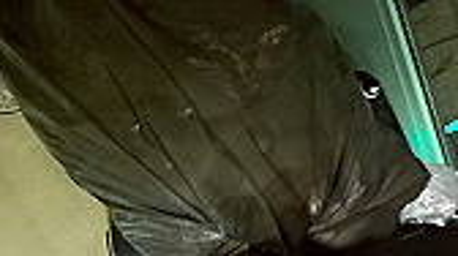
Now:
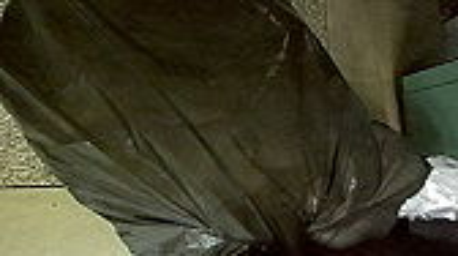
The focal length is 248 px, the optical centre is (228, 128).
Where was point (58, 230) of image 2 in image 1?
out of view
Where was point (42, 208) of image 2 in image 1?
out of view
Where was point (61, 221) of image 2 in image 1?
out of view
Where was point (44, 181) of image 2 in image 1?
out of view
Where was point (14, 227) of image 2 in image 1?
out of view
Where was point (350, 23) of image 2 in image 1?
out of view
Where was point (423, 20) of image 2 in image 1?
out of view
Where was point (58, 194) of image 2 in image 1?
out of view
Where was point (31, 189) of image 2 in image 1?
out of view
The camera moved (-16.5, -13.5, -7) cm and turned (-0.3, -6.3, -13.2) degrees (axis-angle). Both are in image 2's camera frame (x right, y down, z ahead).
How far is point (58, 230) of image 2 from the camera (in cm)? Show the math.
In image 1: out of view, so can't triangulate
Depth by eye: about 63.8 cm
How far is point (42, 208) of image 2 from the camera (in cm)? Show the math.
In image 1: out of view, so can't triangulate
Depth by eye: about 63.6 cm
